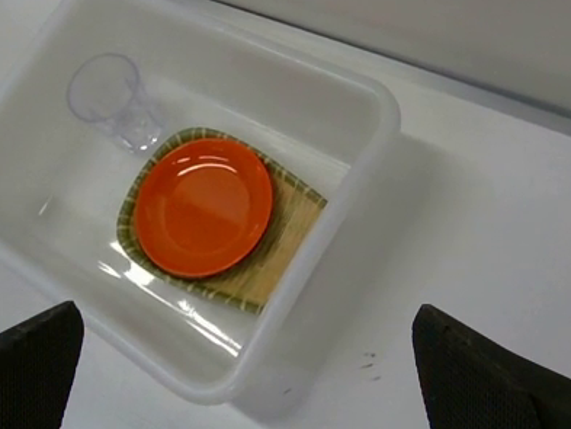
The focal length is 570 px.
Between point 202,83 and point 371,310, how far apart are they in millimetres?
328

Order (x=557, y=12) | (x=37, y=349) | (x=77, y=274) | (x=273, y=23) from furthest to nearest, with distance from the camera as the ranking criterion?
(x=273, y=23)
(x=77, y=274)
(x=557, y=12)
(x=37, y=349)

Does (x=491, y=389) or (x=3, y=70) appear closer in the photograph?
(x=491, y=389)

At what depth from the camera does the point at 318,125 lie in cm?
60.6

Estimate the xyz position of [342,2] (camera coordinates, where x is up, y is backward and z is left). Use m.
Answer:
(0.234, -0.642, -0.062)

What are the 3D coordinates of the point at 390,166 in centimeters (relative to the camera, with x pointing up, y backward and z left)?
(5.1, -62.6, -11.3)

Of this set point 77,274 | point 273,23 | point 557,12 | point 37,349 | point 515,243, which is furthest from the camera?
point 273,23

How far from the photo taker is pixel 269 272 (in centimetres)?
57.2

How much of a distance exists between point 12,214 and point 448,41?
523 millimetres

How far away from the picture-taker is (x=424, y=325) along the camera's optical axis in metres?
0.14

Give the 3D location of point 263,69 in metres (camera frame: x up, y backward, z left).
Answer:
(0.146, -0.581, 0.022)

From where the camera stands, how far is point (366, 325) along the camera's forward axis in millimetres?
569

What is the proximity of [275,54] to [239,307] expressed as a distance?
248 mm

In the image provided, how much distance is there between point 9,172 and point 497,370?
0.65 meters

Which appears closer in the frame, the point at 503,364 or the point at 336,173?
the point at 503,364

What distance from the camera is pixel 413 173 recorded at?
61.9 cm

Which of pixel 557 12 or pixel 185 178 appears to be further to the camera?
pixel 185 178

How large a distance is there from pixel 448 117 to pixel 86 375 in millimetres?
484

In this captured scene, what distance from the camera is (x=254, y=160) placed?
1.969 feet

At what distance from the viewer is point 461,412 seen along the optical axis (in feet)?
0.36

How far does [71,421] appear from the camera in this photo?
587 mm

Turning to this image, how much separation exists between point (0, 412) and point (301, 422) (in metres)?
0.48

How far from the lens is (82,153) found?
2.273 ft
